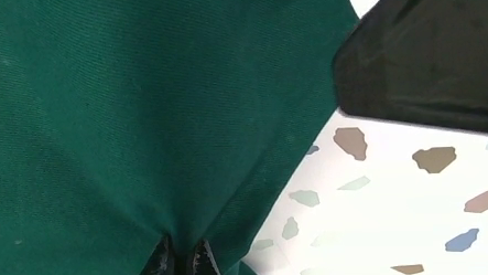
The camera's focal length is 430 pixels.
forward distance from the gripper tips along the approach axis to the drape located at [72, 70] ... 0.018 metres.
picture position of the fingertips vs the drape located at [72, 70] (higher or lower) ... Lower.
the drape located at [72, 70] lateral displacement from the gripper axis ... Left: 0.029 metres.
